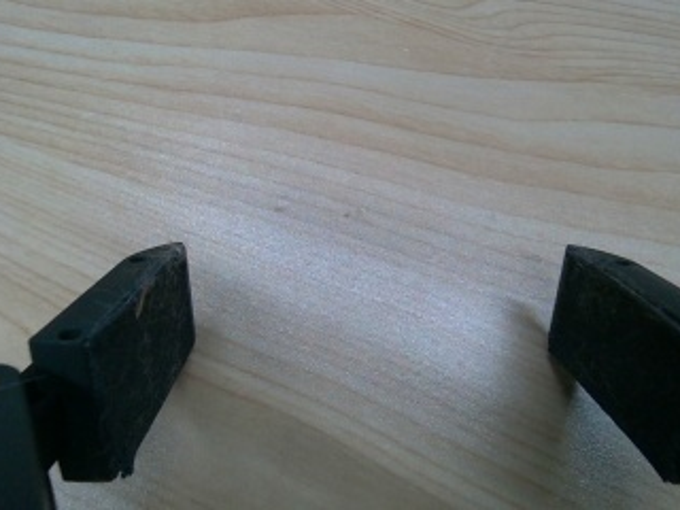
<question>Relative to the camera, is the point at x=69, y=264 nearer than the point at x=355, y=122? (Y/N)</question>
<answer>Y.</answer>
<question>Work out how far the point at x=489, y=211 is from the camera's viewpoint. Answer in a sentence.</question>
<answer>The range from the camera to the point at x=489, y=211 is 117 millimetres.</answer>
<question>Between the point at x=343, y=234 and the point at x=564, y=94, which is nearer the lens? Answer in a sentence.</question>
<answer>Of the point at x=564, y=94 and the point at x=343, y=234, nearest the camera position is the point at x=343, y=234.</answer>
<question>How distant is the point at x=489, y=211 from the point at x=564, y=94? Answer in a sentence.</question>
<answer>The point at x=564, y=94 and the point at x=489, y=211 are 50 millimetres apart.</answer>
